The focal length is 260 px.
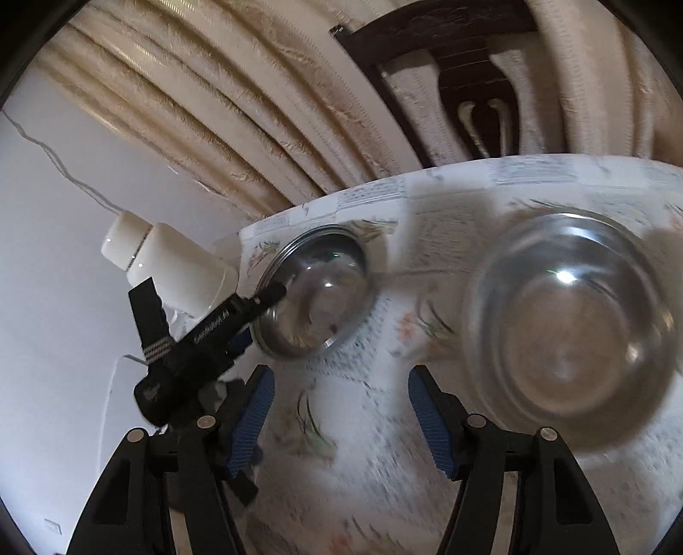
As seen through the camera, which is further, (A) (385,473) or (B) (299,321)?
(B) (299,321)

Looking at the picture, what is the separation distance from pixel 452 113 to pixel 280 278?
1.521ft

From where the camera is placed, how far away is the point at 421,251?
0.784ft

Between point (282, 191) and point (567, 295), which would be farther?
point (282, 191)

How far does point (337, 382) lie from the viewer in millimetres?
227

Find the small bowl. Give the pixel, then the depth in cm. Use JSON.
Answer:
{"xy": [316, 294], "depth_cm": 28.8}

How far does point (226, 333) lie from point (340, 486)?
0.155 m

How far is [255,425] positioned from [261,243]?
382mm

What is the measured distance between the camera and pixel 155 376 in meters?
0.153

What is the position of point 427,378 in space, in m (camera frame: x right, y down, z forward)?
(0.033, 0.031, 0.098)

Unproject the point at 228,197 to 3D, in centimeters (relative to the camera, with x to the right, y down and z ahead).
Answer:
(-43.2, -38.4, 86.5)

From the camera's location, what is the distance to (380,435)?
0.601 ft

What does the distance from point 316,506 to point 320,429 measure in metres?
0.075

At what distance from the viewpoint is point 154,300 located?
18.1cm

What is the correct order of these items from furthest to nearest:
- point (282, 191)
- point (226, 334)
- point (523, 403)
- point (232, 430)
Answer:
point (282, 191), point (226, 334), point (523, 403), point (232, 430)

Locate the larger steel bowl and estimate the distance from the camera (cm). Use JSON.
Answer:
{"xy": [567, 328], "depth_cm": 13.5}

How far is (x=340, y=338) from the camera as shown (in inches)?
9.38

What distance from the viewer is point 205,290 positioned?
0.384 m

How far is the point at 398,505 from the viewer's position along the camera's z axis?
5.76 inches
